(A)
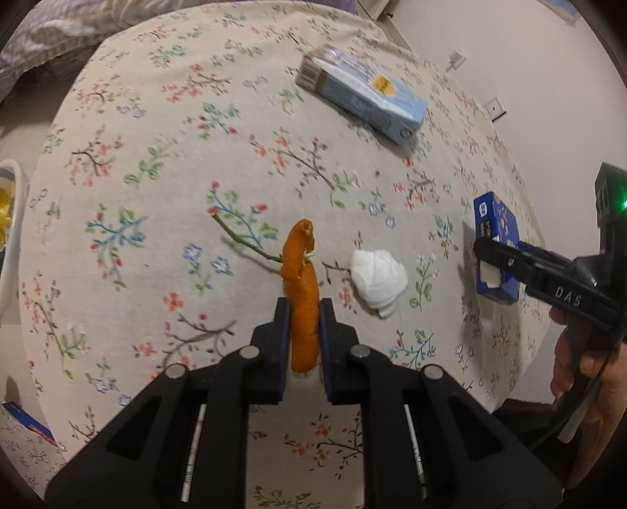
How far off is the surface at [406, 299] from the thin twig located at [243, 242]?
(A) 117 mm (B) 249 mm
(A) 117 mm
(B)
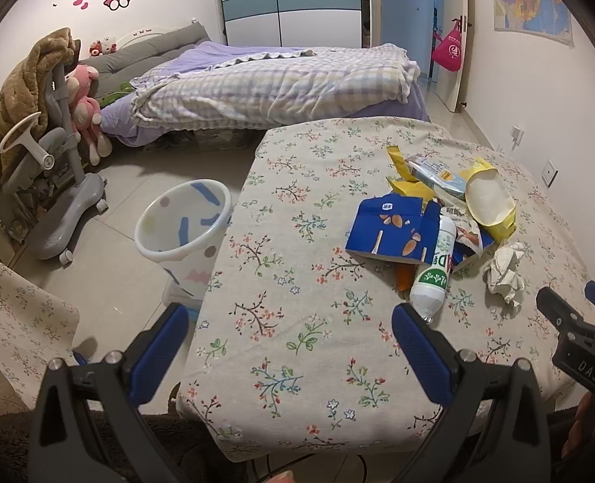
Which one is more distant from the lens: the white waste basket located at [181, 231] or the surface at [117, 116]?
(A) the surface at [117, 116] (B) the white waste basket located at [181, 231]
(A) the surface at [117, 116]
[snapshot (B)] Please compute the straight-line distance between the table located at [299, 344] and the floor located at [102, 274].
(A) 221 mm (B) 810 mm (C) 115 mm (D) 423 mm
(B) 810 mm
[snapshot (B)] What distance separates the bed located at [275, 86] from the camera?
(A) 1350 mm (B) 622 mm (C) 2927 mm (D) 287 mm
(B) 622 mm
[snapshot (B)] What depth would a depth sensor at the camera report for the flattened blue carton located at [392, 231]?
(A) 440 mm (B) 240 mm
(B) 240 mm
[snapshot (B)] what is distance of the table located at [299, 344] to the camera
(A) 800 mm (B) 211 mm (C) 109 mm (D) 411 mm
(B) 211 mm
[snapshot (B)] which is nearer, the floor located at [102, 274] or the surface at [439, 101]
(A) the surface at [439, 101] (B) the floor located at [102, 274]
(B) the floor located at [102, 274]
